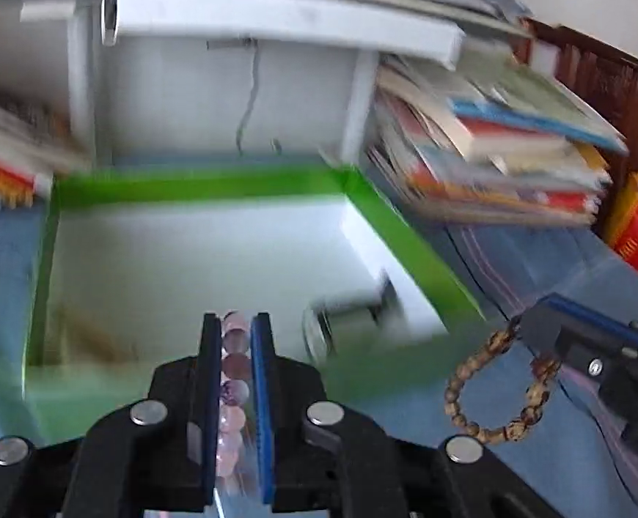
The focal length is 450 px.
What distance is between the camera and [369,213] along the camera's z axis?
1.339 ft

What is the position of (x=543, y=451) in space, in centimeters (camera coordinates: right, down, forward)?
(17.3, 14.5, 28.6)

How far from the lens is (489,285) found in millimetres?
439

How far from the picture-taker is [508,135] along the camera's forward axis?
426 mm

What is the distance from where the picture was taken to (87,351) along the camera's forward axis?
236 millimetres

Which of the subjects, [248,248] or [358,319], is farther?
[248,248]

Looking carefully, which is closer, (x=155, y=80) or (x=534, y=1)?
(x=155, y=80)

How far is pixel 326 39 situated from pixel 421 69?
0.707 ft

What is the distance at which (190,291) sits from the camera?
34.7 centimetres

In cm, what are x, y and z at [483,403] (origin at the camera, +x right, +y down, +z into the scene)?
(12.9, 11.0, 31.7)

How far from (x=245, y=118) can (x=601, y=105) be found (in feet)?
2.59

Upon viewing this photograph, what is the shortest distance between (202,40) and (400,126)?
26.0 cm

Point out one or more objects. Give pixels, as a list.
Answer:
- brown ring (500, 388)

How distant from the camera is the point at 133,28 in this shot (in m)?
0.22

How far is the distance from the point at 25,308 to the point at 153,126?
12.92 inches

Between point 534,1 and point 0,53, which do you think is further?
point 534,1

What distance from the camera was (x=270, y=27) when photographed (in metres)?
0.25

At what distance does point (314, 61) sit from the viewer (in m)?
0.56
